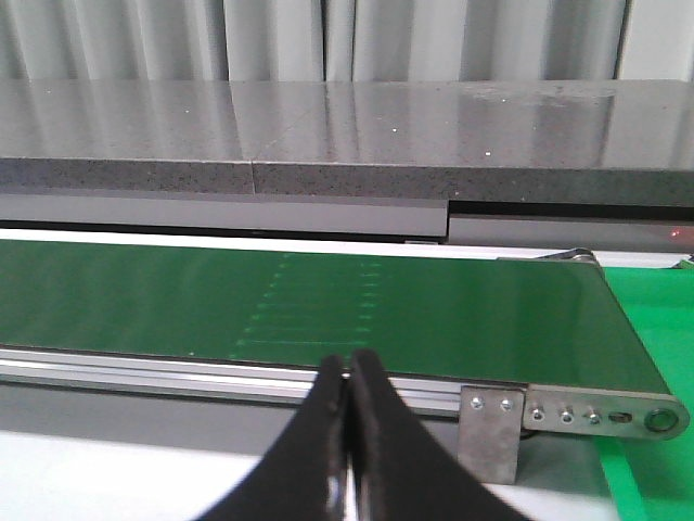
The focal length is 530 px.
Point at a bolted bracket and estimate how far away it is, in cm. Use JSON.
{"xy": [488, 417], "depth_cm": 30.0}
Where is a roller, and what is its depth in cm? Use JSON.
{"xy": [658, 419], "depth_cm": 28.3}
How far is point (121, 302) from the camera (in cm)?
38.2
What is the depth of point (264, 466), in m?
0.074
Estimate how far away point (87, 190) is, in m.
0.657
